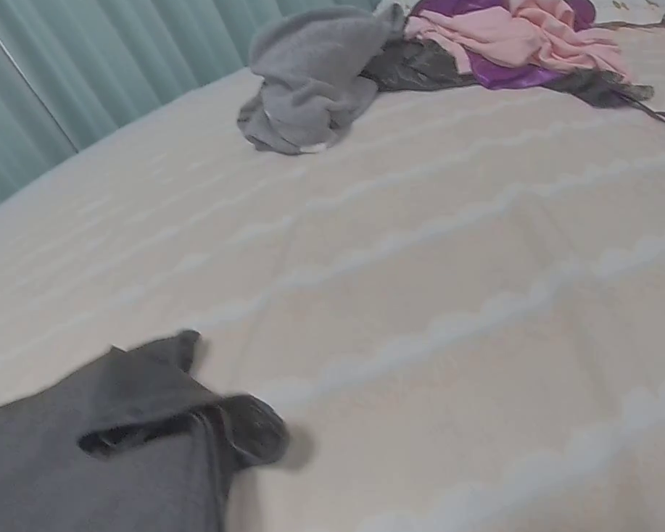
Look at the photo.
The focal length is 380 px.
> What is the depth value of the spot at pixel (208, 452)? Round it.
About 13 cm
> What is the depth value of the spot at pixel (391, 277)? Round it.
About 22 cm
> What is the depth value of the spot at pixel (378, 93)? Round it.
About 51 cm
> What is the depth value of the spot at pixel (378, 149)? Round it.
About 36 cm
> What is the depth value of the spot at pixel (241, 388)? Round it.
About 18 cm
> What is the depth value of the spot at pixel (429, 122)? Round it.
About 38 cm
